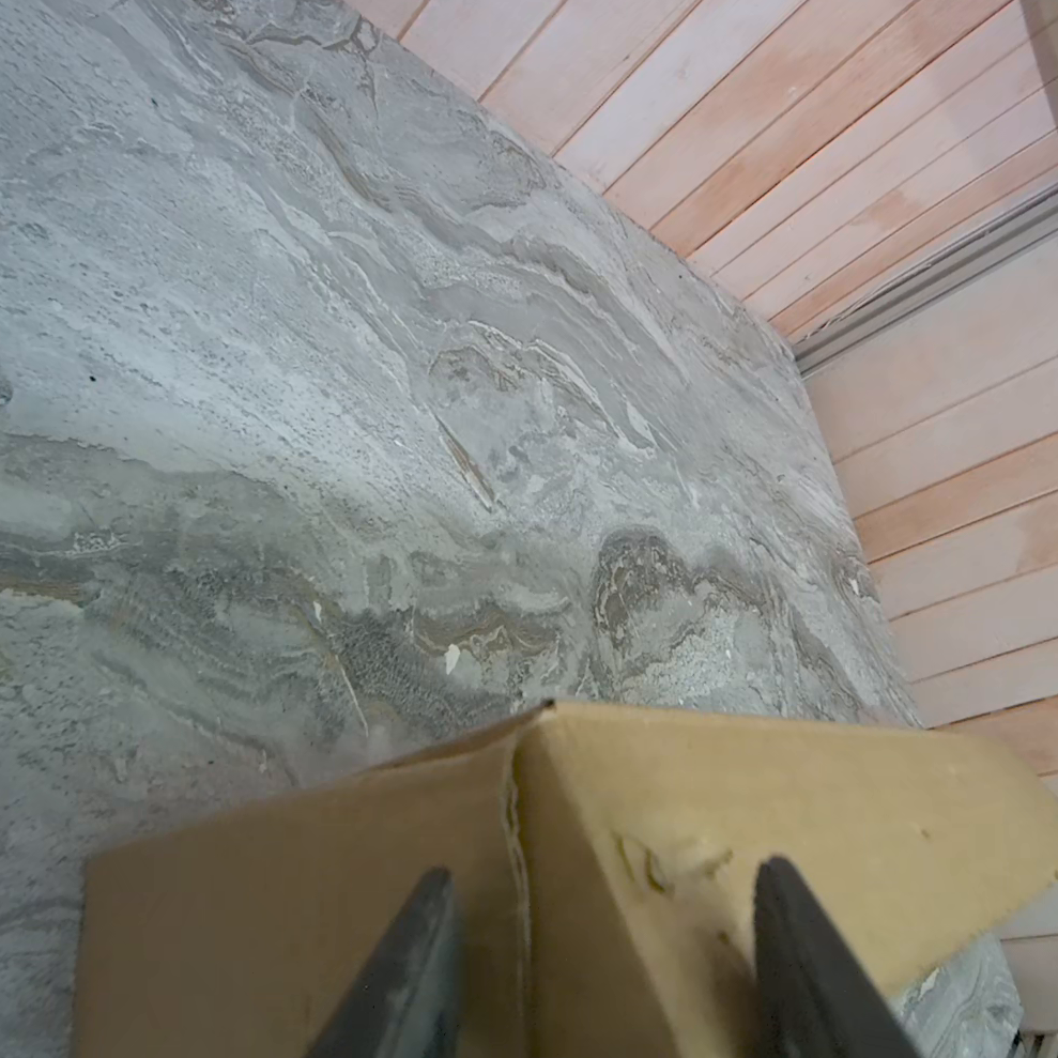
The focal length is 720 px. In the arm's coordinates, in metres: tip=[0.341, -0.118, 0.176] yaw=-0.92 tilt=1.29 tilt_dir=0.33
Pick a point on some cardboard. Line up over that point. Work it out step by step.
Cardboard: pixel (600, 817)
Spot straight below the gripper: (598, 909)
Error right in the image ≈ -0.005 m
Error up in the image ≈ 0.009 m
Image right, in the arm's axes = (cos(yaw), sin(yaw)) = (cos(-0.92), sin(-0.92)) = (0.606, -0.796)
Image up, in the arm's axes = (-sin(yaw), cos(yaw)) = (0.796, 0.606)
Move = error right × image right + error up × image up = -0.005 × (0.606, -0.796) + 0.009 × (0.796, 0.606) = (0.004, 0.009) m
New position = tip + move = (0.341, -0.118) + (0.004, 0.009) = (0.345, -0.109) m
Length of the move = √(0.004² + 0.009²) = 0.010 m
Lined up already (within 0.02 m)? 0.010 < 0.02, so yes
